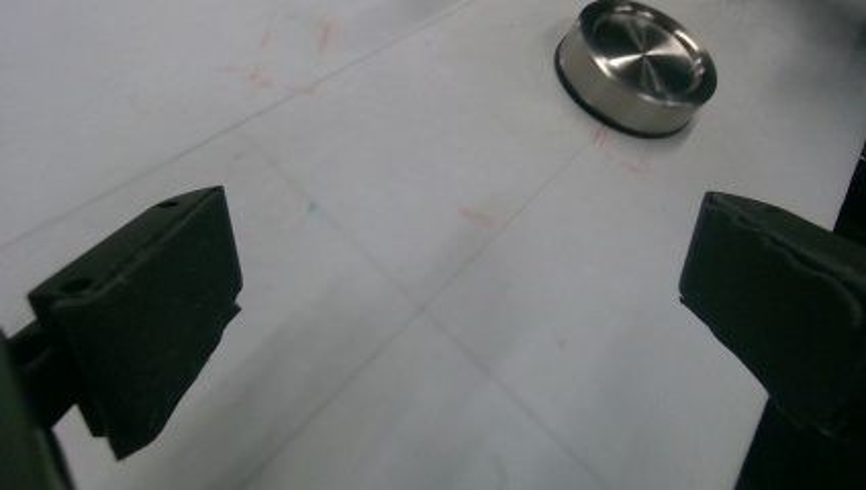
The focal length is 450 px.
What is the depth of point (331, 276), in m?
0.138
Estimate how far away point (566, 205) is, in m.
0.174
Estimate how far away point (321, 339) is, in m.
0.129
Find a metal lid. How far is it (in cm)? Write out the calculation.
Position in the image: (636, 66)
Edge pixels: (573, 26), (697, 109)
Size in the image = √((697 - 573)² + (109 - 26)²) = 149 px
Actual size ≈ 6.7 cm
Distance = focal length × actual size / size in the image = 450 × 6.7 / 149 = 20.2 cm
